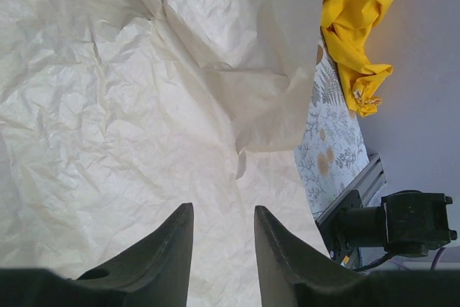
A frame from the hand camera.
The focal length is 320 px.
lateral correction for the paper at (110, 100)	left
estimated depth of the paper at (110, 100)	25 centimeters
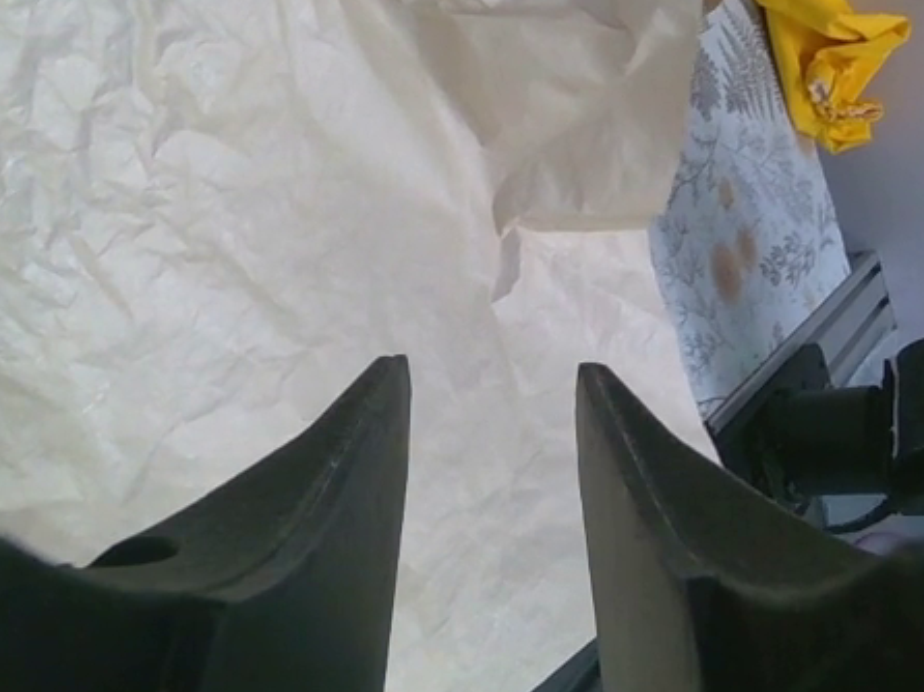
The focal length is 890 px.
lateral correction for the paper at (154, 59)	left
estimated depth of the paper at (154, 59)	26 centimeters
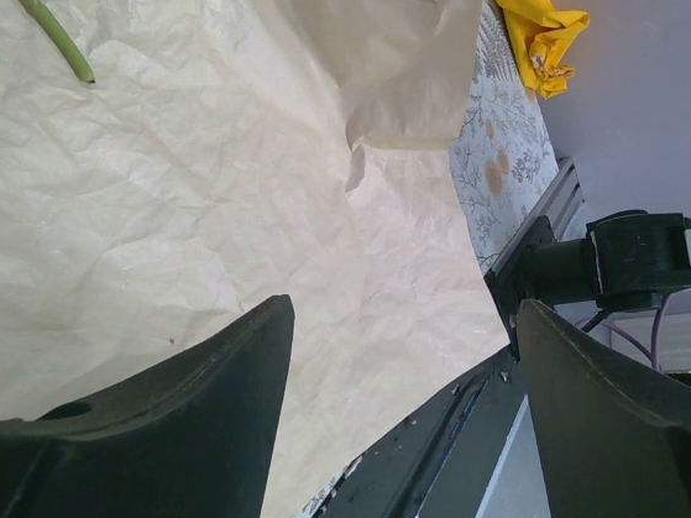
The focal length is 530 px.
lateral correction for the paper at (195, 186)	left
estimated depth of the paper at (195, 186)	24 centimeters
